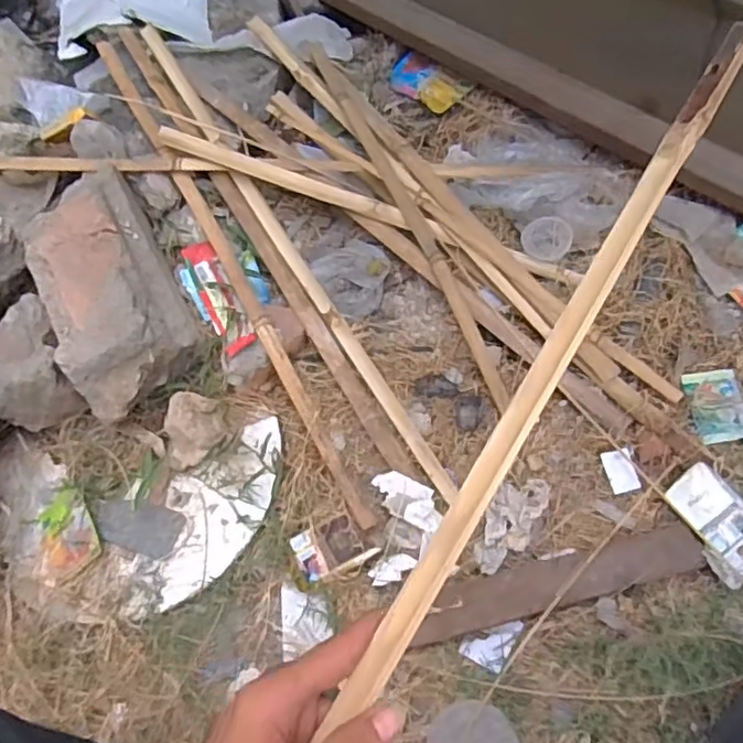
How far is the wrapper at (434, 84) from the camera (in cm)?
114.2
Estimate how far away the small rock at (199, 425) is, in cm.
86.7
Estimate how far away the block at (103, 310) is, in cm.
87.8
